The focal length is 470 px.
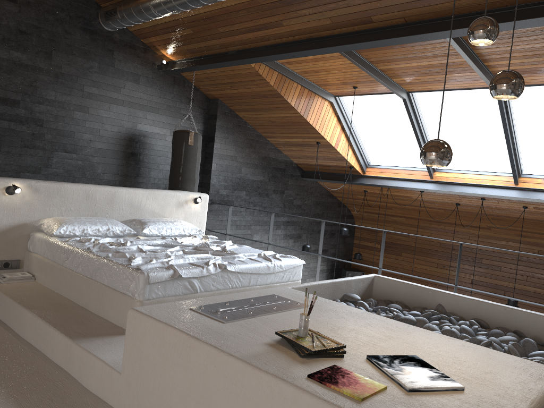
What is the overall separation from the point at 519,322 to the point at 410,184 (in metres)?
4.73

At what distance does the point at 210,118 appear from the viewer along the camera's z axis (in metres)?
7.90

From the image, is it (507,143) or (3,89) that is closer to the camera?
(3,89)

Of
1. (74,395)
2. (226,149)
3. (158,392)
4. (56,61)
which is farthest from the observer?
(226,149)

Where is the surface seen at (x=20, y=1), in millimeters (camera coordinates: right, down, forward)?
(-2972, -2376, 5566)

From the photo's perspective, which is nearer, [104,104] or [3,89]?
[3,89]

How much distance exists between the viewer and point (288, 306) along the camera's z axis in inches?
114

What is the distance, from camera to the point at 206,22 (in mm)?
5784

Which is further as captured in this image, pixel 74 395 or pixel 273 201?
pixel 273 201

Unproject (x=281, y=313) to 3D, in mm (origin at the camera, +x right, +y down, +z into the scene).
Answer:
(57, 646, 2751)

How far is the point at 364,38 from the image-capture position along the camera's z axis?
4.87m

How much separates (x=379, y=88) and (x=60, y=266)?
506cm

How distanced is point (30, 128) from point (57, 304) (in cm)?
300

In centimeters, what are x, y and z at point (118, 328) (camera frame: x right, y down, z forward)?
(-108, 87, 330)

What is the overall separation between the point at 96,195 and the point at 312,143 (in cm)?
418

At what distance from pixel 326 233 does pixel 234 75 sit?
15.6 feet

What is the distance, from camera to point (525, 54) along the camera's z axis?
5044 millimetres

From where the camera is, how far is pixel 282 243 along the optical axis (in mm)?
9378

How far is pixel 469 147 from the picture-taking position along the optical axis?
23.7ft

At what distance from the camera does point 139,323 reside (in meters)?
2.47

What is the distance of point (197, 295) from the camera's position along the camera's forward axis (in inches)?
140

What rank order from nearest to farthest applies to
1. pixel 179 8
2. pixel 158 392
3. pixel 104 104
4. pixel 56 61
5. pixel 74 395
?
pixel 158 392, pixel 74 395, pixel 179 8, pixel 56 61, pixel 104 104

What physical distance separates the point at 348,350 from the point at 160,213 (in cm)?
380
